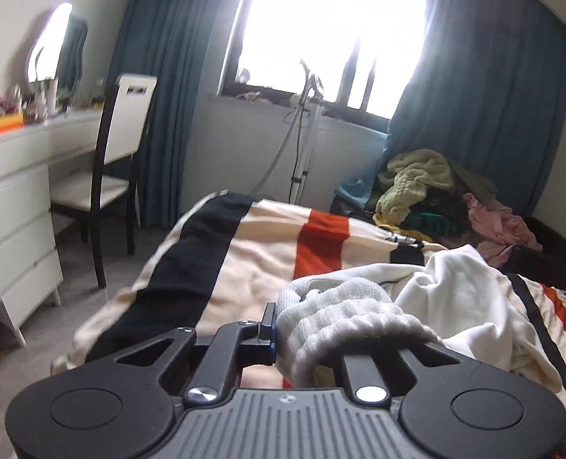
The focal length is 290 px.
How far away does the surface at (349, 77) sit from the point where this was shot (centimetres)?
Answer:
170.8 cm
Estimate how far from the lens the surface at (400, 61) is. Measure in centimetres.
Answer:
160.1 cm
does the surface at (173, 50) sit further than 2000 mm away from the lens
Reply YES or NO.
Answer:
NO
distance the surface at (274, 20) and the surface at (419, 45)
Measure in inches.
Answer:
38.1 in
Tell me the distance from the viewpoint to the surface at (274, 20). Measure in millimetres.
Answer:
1582 mm
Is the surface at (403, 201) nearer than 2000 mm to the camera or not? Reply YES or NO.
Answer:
YES
